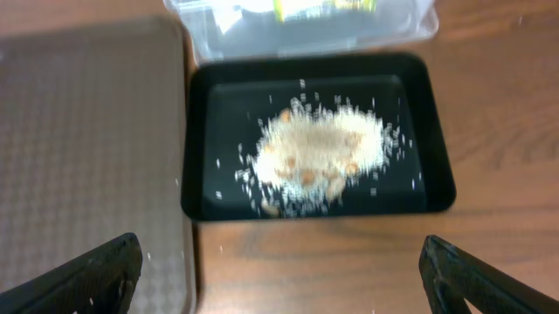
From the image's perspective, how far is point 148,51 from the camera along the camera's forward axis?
1.270 ft

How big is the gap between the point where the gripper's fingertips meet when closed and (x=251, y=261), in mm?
218

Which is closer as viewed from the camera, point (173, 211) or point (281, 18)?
point (173, 211)

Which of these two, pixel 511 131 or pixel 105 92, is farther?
pixel 105 92

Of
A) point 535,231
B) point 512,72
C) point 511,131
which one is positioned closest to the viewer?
point 535,231

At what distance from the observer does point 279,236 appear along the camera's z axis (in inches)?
11.95

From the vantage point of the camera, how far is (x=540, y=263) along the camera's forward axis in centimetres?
28.4

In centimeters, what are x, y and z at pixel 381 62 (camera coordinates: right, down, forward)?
(12.3, -11.1, 33.4)

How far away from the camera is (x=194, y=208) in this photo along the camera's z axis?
0.992ft

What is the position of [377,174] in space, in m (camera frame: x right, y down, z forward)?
(0.113, 0.021, 0.317)

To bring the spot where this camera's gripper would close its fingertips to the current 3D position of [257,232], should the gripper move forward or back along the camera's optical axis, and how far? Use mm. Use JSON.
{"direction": "forward", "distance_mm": 211}

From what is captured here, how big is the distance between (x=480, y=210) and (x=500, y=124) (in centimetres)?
11.0

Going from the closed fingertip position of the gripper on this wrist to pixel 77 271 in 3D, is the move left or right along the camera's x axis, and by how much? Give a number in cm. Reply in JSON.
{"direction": "left", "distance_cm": 5.0}

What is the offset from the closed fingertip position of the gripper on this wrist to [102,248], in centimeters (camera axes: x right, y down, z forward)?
(-5.0, -0.8, -1.3)

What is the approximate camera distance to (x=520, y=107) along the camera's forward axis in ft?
1.106

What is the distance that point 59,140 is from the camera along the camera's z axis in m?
0.349

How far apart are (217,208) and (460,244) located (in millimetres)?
261

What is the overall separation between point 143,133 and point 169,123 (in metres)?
0.033

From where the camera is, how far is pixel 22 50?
0.397m

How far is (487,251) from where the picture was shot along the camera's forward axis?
0.290 meters

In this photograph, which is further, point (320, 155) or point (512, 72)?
point (512, 72)

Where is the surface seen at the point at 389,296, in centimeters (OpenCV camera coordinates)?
(11.3, 14.1, 28.2)

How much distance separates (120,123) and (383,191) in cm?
32.5

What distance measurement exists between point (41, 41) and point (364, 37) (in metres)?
0.450

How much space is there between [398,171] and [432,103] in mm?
82

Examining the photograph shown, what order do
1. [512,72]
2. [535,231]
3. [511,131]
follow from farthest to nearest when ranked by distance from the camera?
[512,72] → [511,131] → [535,231]

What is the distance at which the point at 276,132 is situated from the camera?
1.109 ft
